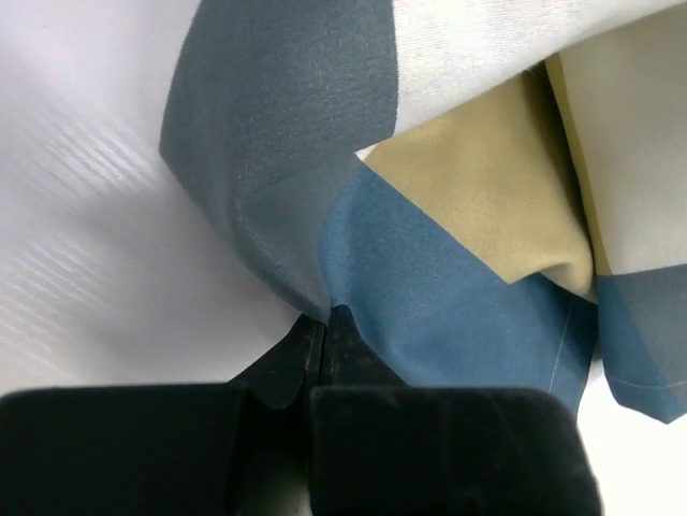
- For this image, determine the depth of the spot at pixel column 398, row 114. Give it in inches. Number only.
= 4.0
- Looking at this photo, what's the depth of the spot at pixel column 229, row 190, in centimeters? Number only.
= 11.0
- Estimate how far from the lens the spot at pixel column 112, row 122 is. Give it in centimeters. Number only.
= 13.3
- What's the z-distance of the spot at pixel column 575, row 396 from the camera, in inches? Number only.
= 8.6
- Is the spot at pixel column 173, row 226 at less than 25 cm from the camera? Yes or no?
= Yes
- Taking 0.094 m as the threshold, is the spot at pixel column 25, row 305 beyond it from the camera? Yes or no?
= Yes
